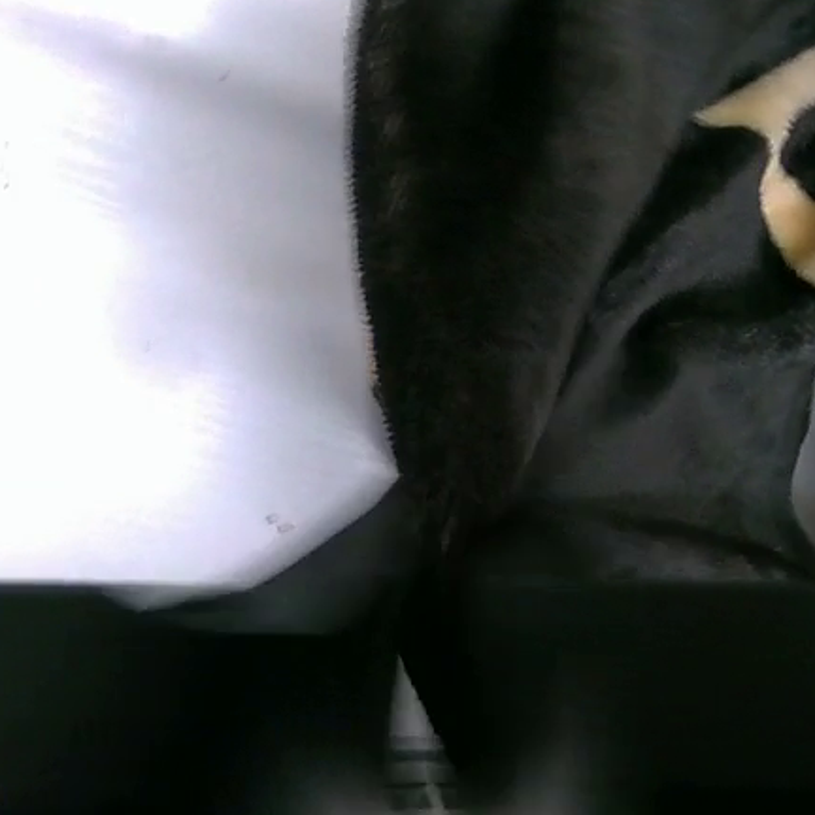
Question: With 0.09 m more along my pointing direction, would I still be short of the dark fabric @ (x=525, y=308)? Return a boolean.
Answer: False

Question: Should the jaws be shifted right to match up with the dark fabric @ (x=525, y=308)? Return a boolean.
Answer: True

